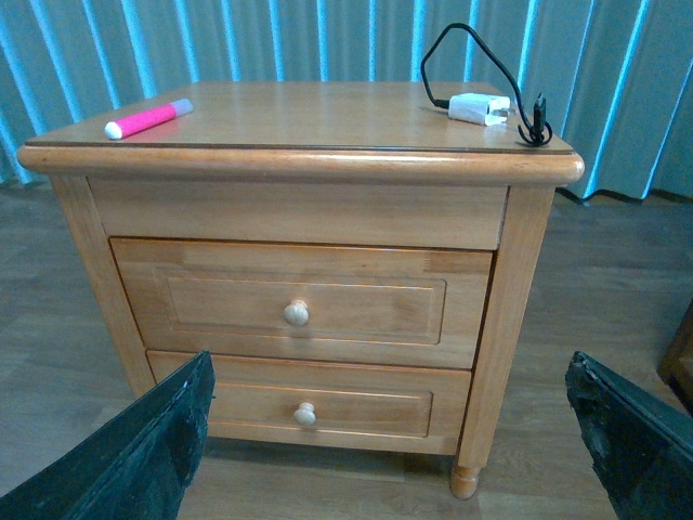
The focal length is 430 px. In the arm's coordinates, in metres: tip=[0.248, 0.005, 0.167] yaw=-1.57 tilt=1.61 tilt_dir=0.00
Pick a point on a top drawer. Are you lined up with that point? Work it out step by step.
Top drawer: pixel (304, 304)
Where the gripper would land, going straight down: below the image
Offset right in the image ≈ -0.056 m
Offset up in the image ≈ 0.286 m
Image right, in the arm's axes = (cos(yaw), sin(yaw)) = (cos(-1.57), sin(-1.57)) = (0.001, -1.000)
Image up, in the arm's axes = (-sin(yaw), cos(yaw)) = (1.000, 0.001)
Move = offset right × image right + offset up × image up = -0.056 × (0.001, -1.000) + 0.286 × (1.000, 0.001) = (0.286, 0.056) m
Target = tip + move = (0.248, 0.005) + (0.286, 0.056) = (0.534, 0.061) m
Length of the move = √(0.286² + 0.056²) = 0.291 m
Lined up (within 0.02 m)? 0.291 ≥ 0.02, so no
